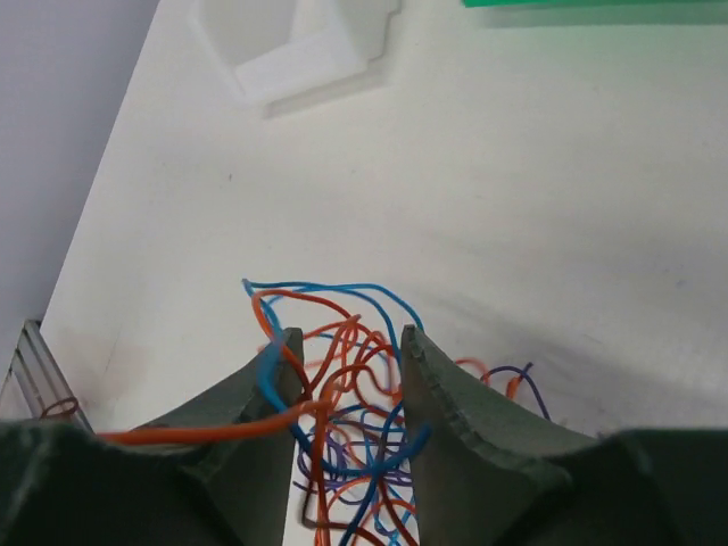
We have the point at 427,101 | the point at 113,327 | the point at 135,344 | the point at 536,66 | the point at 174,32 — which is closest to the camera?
the point at 536,66

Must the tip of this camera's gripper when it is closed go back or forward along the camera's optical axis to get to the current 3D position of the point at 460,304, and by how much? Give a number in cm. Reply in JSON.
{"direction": "forward", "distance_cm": 9.2}

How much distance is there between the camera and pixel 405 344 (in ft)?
0.422

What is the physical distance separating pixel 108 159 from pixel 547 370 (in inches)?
21.78

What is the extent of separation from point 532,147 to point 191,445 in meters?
0.215

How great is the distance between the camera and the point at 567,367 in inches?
8.04

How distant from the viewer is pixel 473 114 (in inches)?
10.17

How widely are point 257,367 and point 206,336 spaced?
28.4 centimetres

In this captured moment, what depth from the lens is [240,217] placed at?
373mm

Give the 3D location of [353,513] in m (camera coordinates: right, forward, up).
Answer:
(-0.006, 0.253, -0.125)

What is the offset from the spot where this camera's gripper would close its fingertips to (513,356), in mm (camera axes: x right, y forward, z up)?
(72, 70, -19)

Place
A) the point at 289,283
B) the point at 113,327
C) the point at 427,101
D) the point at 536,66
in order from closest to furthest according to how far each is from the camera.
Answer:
the point at 536,66 → the point at 427,101 → the point at 289,283 → the point at 113,327

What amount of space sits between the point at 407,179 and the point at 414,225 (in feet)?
0.096

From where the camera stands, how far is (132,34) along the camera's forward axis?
605 mm

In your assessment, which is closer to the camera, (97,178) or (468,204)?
(468,204)

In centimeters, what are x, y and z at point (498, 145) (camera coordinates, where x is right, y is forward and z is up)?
(6.6, 24.6, 6.4)

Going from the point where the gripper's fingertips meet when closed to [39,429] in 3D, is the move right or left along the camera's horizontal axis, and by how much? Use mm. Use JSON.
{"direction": "left", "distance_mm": 16}

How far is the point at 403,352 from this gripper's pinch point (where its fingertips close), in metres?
0.025

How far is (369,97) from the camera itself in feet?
1.020

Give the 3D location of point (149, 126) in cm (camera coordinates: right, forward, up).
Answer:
(-22.9, 51.3, 15.6)

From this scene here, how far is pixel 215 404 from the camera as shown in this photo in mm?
85

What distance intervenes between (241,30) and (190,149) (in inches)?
5.53

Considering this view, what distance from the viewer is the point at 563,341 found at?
207 mm

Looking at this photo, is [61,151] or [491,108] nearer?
[491,108]

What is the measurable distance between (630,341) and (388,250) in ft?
0.426

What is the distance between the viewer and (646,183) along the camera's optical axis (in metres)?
0.199

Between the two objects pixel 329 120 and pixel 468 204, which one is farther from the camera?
pixel 329 120
